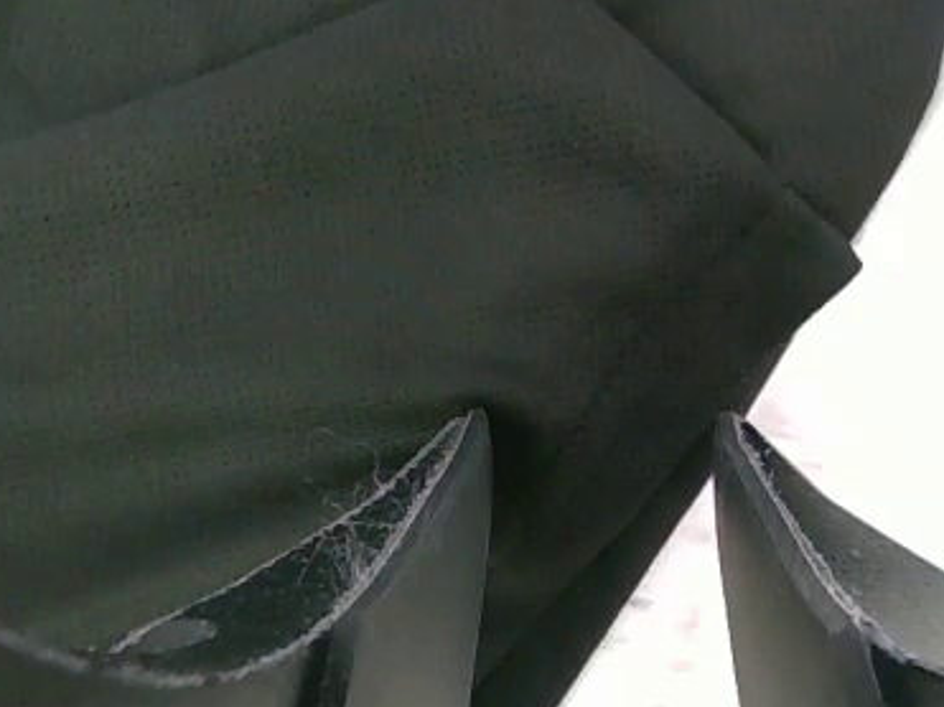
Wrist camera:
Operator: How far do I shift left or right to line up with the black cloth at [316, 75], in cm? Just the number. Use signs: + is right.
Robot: -4.0
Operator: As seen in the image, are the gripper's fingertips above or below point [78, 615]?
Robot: above
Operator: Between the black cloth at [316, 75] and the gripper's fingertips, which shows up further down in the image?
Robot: the gripper's fingertips
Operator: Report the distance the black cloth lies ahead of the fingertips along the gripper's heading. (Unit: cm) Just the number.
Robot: 3.7
